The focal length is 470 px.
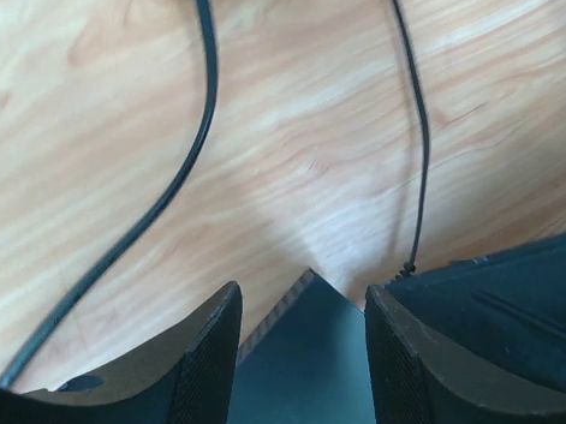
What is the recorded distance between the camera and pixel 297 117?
7.38 inches

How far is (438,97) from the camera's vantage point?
0.192 meters

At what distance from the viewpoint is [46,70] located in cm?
18.0

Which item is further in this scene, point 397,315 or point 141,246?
point 141,246

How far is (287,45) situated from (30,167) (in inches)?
4.27

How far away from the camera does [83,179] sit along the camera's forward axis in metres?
0.181

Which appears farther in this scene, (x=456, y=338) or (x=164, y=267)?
(x=164, y=267)

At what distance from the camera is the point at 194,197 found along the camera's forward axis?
0.184 m

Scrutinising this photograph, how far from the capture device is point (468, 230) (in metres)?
0.193

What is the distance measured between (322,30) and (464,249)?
10.6cm

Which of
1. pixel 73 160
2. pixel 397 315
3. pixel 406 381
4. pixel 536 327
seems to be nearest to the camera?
pixel 406 381

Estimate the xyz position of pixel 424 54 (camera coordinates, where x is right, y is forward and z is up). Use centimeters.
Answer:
(5.8, 19.2, 6.5)

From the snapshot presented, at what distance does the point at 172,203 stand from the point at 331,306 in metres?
0.073

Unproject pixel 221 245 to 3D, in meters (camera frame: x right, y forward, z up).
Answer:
(-0.024, 0.185, -0.013)

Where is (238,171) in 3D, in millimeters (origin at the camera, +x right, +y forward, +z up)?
(-17, 186, 16)

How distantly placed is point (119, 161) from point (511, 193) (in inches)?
6.29

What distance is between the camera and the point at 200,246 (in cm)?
18.4

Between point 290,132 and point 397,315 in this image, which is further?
point 290,132

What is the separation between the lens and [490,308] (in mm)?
149

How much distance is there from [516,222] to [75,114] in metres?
0.183

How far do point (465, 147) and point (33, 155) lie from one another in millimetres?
170

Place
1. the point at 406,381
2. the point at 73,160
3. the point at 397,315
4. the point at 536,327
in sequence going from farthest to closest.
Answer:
the point at 73,160
the point at 536,327
the point at 397,315
the point at 406,381

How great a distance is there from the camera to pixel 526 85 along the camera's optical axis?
19.5 cm
